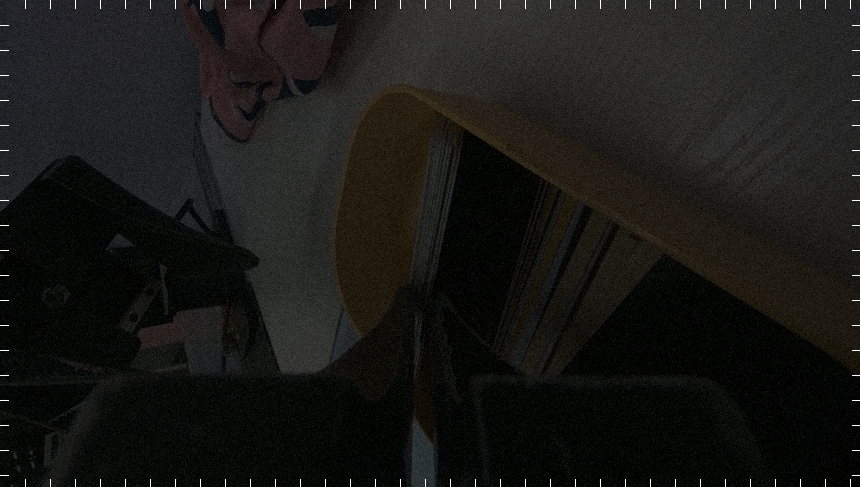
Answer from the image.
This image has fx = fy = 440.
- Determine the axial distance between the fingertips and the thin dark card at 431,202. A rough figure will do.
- For the fingertips to be even with the thin dark card at 431,202, the arm must advance 4 centimeters.
